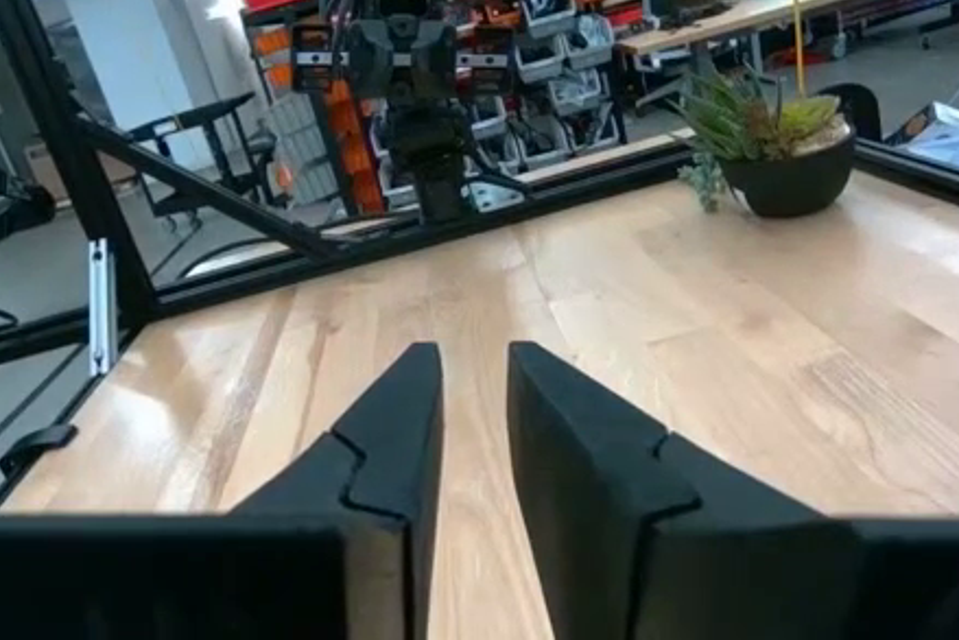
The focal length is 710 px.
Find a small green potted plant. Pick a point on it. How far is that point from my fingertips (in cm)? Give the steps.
Where the fingertips would meet: at (469, 371), depth ≈ 10.9 cm
Small green potted plant: at (774, 147), depth ≈ 54.0 cm
Ahead = object depth − fingertip depth = 54.0 − 10.9 = 43.1 cm
Right of the fingertips ≈ 27.7 cm
Down from the fingertips ≈ -9.8 cm
Distance = √(ahead² + right² + down²) = √(43.1² + 27.7² + (-9.8)²) = 52.2 cm
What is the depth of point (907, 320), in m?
0.399
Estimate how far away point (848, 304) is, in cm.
43.0
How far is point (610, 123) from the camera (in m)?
2.290
